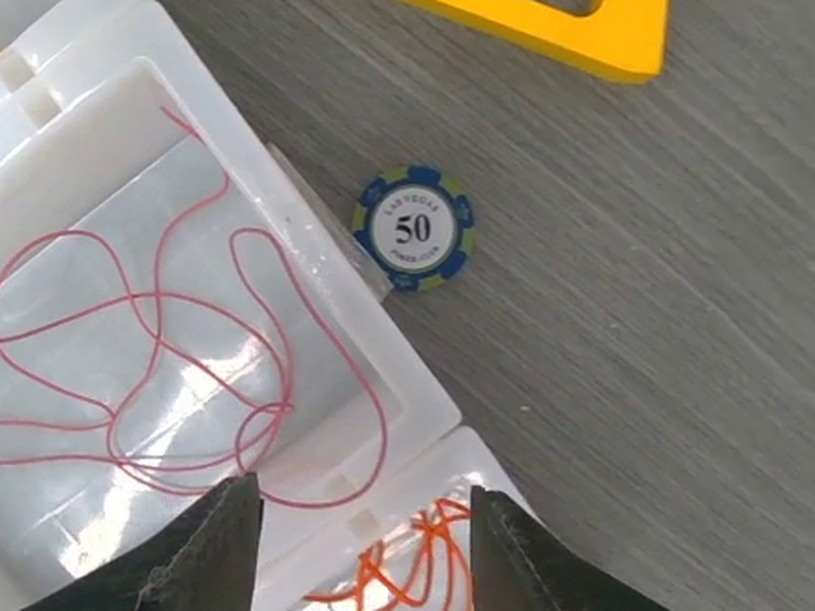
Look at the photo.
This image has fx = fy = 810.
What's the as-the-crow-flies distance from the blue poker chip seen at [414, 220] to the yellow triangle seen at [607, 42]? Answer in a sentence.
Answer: It comes to 7.9 centimetres.
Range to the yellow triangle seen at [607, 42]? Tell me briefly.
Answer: 24.5 centimetres.
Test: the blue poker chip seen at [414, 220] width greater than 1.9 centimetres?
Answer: Yep.
